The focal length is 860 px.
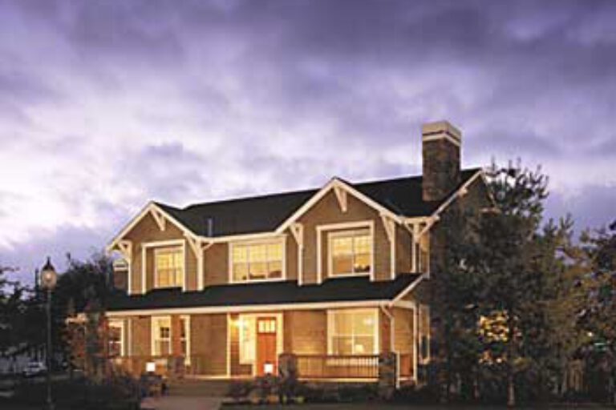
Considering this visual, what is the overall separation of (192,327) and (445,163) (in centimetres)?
1210

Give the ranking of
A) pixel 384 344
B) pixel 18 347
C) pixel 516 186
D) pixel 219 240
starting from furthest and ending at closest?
pixel 18 347, pixel 219 240, pixel 384 344, pixel 516 186

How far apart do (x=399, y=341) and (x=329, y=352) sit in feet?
8.39

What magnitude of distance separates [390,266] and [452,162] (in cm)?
492

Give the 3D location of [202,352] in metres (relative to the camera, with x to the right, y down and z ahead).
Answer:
(-4.23, 5.93, 34.47)

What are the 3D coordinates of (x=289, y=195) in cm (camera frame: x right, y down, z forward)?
(-84, -41, 3850)

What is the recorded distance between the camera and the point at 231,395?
28.5 m

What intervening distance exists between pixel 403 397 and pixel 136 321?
14258 mm

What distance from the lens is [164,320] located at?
35.9 meters

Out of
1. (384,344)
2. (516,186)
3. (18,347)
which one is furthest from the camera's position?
(18,347)

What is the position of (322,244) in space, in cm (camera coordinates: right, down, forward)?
(53, 150, 3259)

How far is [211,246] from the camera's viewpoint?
36.2 meters

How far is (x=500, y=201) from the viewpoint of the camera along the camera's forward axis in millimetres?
24281

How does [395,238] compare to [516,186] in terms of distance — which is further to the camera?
[395,238]

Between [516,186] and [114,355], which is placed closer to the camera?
[516,186]

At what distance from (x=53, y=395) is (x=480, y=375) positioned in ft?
48.3

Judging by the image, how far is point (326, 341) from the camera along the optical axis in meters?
31.2

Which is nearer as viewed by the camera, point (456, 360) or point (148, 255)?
point (456, 360)

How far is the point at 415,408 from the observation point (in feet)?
79.2

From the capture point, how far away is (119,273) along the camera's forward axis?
139 feet

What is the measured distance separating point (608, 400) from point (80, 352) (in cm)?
1972

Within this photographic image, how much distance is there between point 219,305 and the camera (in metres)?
32.6

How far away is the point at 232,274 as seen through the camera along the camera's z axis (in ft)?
117
